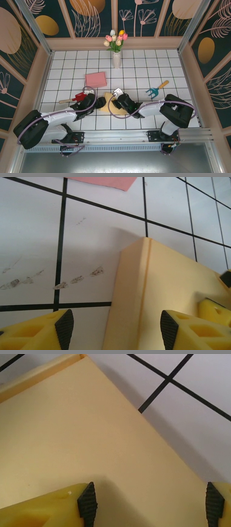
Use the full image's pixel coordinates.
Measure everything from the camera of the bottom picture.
(1) Estimate the left/right move needed to align the gripper with the paper box near (72, 441).
A. 3.5 cm right
B. 3.5 cm left
Solution: B.
(2) Along the gripper's pointing direction, how far is the fingertip plane from the paper box near (72, 441)?
A. 1.1 cm
B. 2.3 cm
Solution: B.
(3) What vertical offset, in the gripper frame, lies between the paper box near (72, 441) and the gripper's approach axis (centimetres)?
Solution: 1.0 cm up
